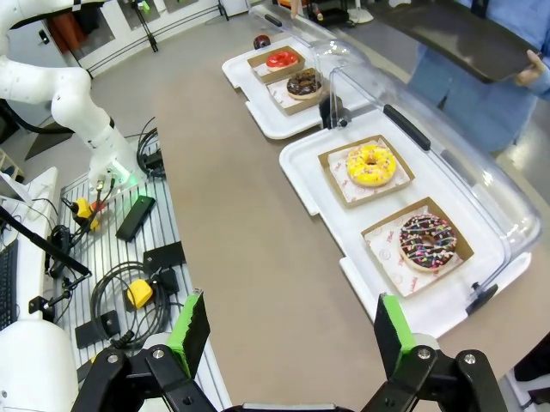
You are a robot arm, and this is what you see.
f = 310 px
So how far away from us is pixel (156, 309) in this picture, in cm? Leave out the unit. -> 65.6
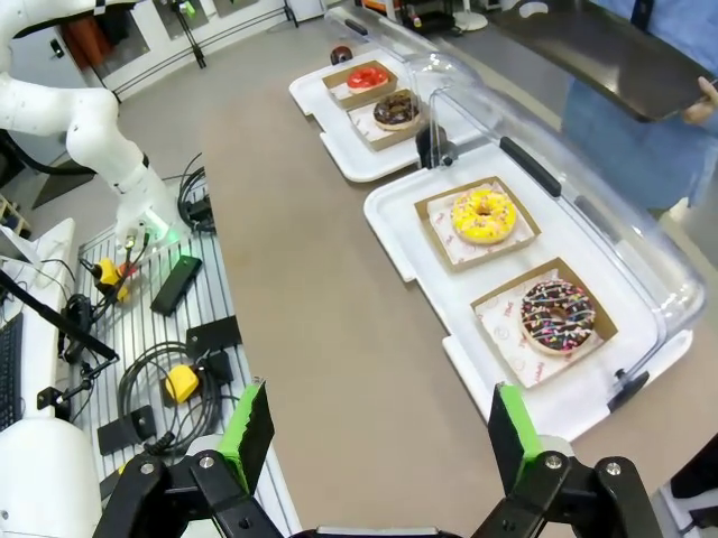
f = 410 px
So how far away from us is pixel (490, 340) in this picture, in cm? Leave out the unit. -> 47.6
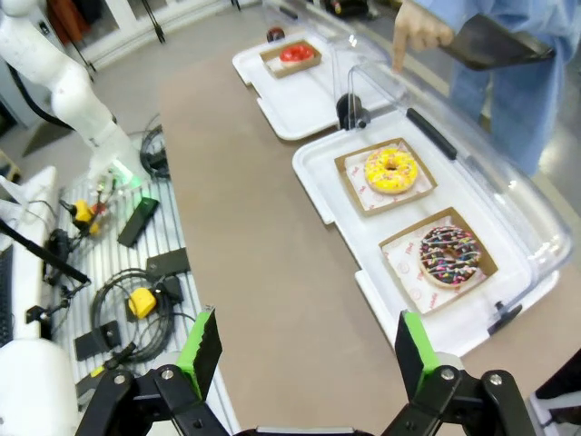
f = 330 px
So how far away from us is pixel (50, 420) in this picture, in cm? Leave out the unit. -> 24.5
